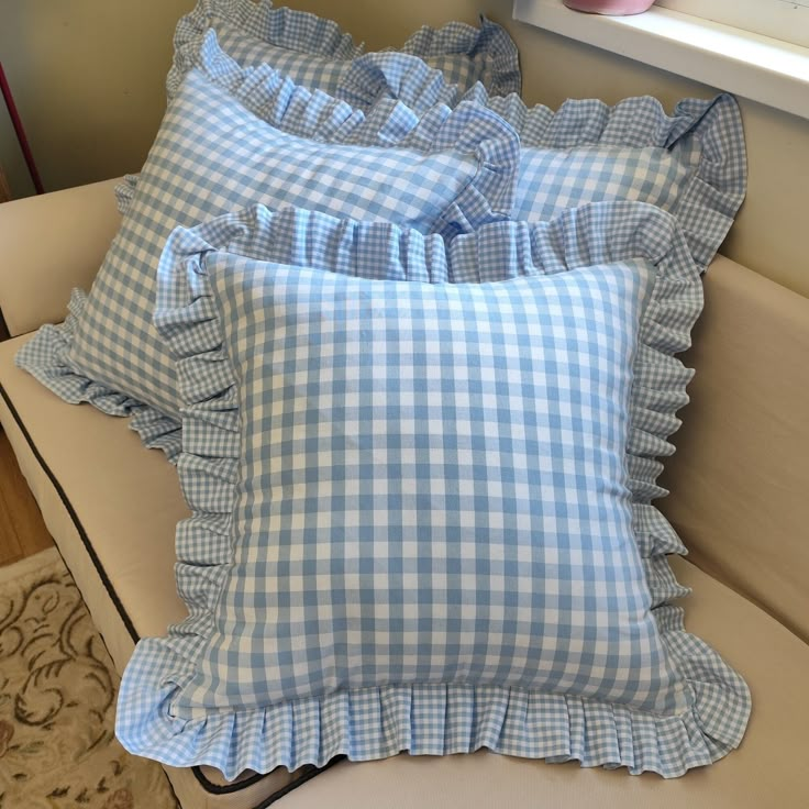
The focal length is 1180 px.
Operator: what depth is the blue and white checked pillow at 420,498 at
Robot: 1061 millimetres
Operator: How far does the back pillow at 267,170 sit from the blue and white checked pillow at 420,498?
Robot: 446 millimetres
Operator: What is the distance between the camera and the back pillow at 267,170?
Robot: 1297 millimetres
Operator: Tell me which of the spot at pixel 461,439 and the spot at pixel 135,574 is more distant from the lens.
Robot: the spot at pixel 135,574
